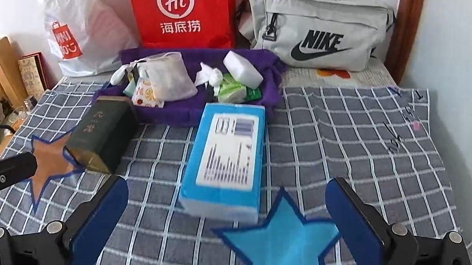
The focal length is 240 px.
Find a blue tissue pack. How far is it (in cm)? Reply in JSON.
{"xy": [221, 178], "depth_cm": 25.7}
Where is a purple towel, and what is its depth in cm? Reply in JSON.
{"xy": [176, 113], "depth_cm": 37.8}
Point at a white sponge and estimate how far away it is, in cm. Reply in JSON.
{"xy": [242, 70], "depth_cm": 40.6}
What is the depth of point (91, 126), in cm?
32.3
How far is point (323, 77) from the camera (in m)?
0.486
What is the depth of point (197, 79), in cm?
47.3
